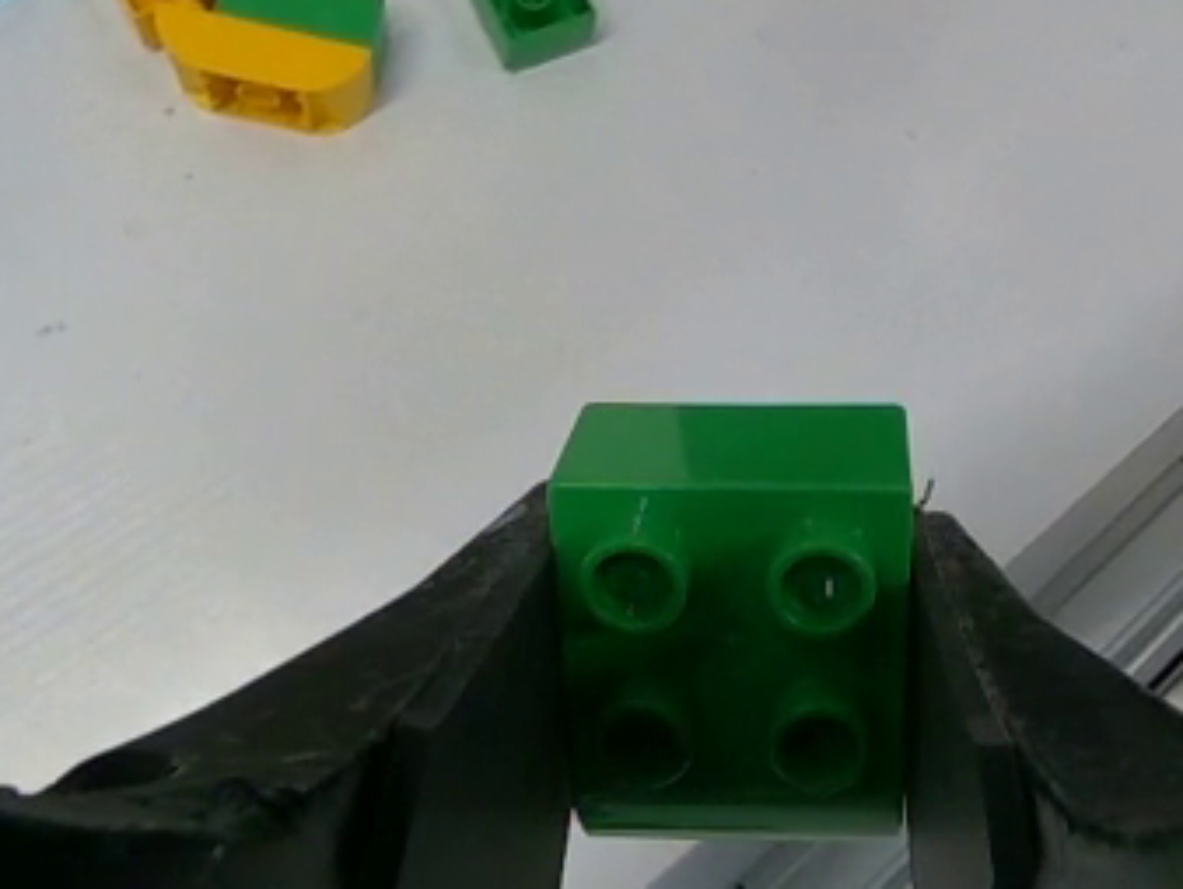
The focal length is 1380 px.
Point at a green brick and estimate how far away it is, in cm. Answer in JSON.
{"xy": [733, 537], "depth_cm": 12.1}
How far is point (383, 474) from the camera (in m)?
0.42
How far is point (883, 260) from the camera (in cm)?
47.6
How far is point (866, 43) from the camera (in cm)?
49.8
